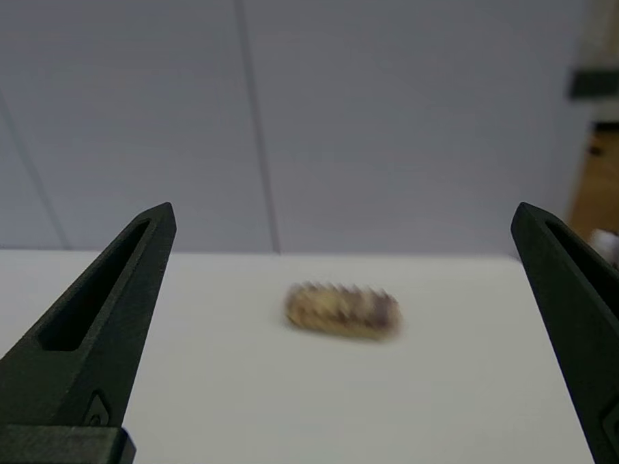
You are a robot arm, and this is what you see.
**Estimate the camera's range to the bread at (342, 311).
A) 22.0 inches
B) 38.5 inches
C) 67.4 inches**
A

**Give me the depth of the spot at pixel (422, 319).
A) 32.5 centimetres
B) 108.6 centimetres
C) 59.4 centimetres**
C

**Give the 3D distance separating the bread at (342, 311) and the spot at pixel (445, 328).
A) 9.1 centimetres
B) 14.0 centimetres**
B

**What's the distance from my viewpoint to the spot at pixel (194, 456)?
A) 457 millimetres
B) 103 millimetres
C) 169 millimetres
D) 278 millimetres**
A

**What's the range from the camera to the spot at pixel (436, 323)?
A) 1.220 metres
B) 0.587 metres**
B

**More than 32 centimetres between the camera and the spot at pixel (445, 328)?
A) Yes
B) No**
A

